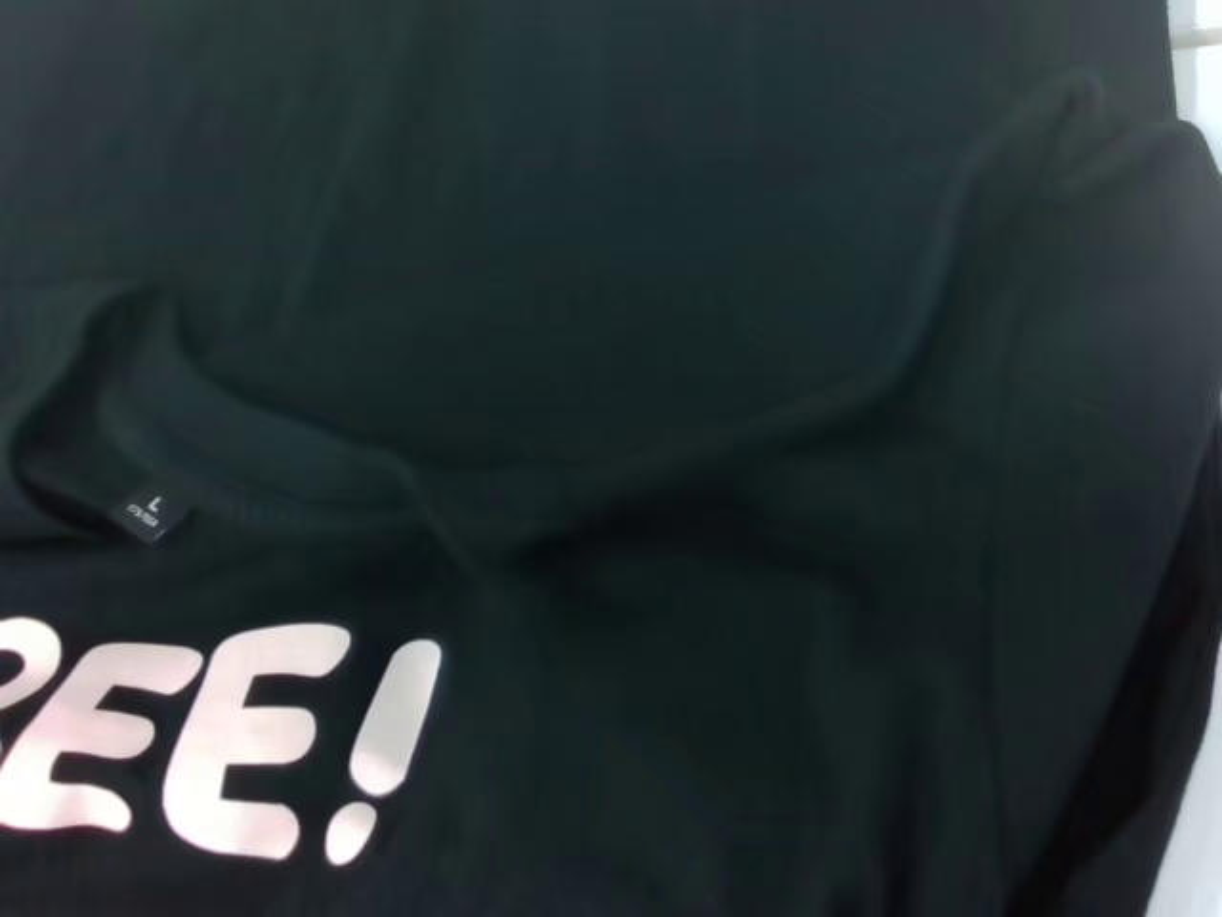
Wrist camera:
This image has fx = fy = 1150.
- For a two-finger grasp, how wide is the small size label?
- 1.5 cm
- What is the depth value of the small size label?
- 31.8 cm
